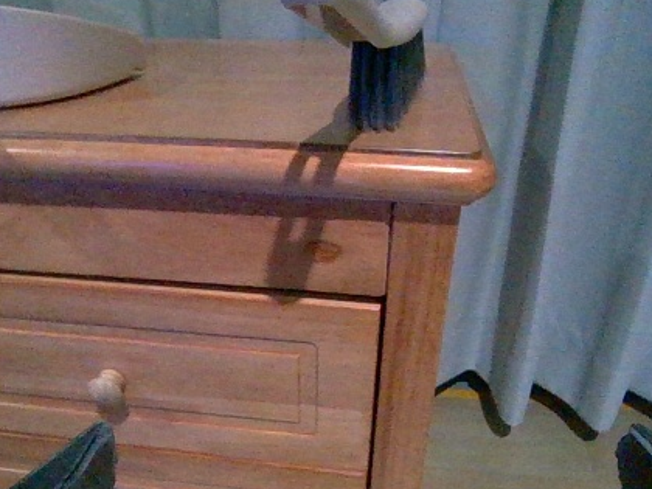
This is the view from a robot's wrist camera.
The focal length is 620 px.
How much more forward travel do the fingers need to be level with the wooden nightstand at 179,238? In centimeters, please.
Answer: It's 26.4cm.
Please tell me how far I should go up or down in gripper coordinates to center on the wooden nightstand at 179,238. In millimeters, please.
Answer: Move 79mm down.
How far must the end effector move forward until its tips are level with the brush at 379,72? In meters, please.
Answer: Roughly 0.303m ahead of the tips.
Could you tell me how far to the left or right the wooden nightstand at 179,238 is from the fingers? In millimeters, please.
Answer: Something like 88mm left.
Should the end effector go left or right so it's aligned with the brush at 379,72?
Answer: Should be right.
